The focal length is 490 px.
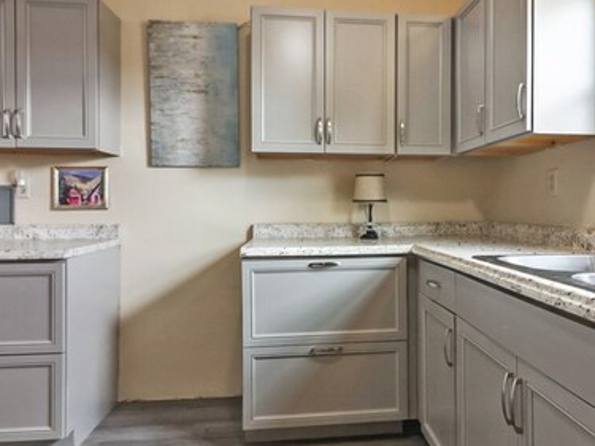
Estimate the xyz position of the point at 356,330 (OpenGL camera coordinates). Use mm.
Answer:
(272, -485, -2188)

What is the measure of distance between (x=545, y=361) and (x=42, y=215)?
2.60 meters

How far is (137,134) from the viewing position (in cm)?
277

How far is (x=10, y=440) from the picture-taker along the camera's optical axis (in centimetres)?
216

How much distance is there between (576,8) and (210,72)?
1.83 metres

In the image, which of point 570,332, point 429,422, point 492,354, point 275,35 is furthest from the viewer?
point 275,35

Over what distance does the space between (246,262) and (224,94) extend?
1.05 metres

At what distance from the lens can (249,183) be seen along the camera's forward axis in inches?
109

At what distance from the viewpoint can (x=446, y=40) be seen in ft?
7.96

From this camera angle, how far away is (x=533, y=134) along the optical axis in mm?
1706

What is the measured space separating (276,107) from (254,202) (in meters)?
0.58

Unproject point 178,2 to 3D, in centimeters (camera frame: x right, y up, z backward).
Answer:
(-64, 121, -276)

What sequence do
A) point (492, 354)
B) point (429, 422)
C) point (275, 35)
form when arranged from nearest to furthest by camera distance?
1. point (492, 354)
2. point (429, 422)
3. point (275, 35)

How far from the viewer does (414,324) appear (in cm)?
216

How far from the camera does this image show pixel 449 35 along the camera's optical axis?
242cm

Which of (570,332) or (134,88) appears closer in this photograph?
(570,332)

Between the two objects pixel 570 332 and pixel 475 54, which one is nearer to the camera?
pixel 570 332

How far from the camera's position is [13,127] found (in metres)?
2.47

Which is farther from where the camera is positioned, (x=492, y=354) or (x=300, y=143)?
(x=300, y=143)

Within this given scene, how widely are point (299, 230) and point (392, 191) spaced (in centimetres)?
59

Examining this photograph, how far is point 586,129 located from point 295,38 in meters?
1.42

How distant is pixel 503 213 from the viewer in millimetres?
2614

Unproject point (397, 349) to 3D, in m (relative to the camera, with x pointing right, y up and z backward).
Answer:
(0.46, -0.58, -2.19)
